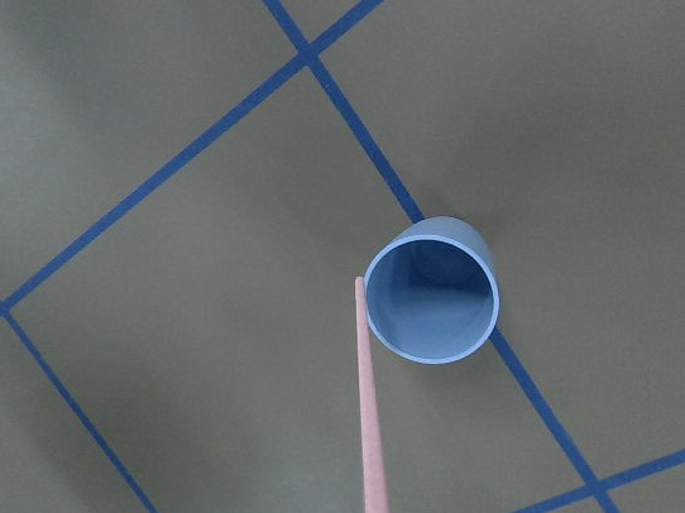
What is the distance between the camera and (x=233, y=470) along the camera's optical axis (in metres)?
0.55

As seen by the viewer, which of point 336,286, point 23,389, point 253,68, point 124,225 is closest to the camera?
point 253,68

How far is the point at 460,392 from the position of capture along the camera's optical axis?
1.525 feet

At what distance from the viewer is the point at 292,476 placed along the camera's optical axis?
53.6 centimetres

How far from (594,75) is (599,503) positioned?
32.3cm

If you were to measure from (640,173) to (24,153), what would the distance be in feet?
1.62

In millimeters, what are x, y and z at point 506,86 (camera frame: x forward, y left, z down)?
(392, -109, -114)

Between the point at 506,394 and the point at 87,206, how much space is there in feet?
1.27

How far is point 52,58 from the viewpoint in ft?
1.57

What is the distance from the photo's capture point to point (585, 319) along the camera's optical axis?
1.385 ft

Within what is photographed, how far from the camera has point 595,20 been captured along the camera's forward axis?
14.43 inches

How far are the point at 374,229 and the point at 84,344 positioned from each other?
314 mm

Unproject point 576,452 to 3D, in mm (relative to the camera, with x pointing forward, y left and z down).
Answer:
(453, -180, 151)

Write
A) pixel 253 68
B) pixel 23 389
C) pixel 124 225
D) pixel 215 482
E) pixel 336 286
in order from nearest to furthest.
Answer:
pixel 253 68 < pixel 336 286 < pixel 124 225 < pixel 215 482 < pixel 23 389

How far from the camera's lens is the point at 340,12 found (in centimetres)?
40.6

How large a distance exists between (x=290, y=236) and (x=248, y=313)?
0.269 ft

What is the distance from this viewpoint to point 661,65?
364mm

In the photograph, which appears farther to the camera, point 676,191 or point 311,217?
point 311,217

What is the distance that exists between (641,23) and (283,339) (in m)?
0.34

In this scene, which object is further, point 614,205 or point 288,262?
point 288,262

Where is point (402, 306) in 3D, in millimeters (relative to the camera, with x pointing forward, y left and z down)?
(396, -41, 34)

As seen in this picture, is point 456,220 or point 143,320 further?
point 143,320

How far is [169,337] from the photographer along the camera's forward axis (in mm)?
529
